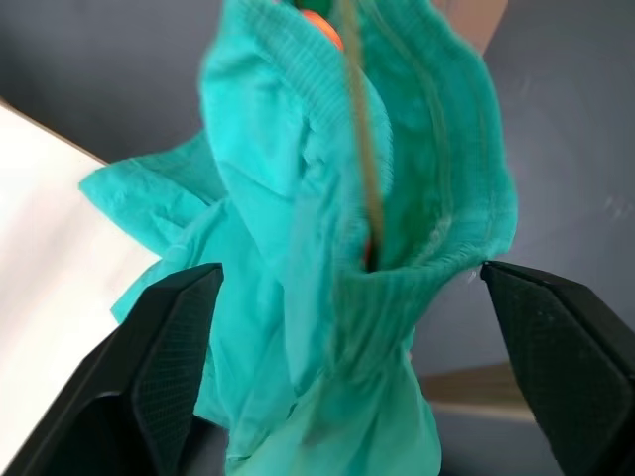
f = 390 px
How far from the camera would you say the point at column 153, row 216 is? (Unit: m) 0.257
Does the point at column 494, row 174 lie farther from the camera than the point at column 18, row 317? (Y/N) N
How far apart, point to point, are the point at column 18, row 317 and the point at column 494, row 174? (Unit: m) 0.315
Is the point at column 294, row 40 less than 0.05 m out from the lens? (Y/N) N
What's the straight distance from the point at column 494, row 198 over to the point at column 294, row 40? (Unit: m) 0.068
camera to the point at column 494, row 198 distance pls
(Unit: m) 0.100
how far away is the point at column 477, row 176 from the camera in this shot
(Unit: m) 0.103
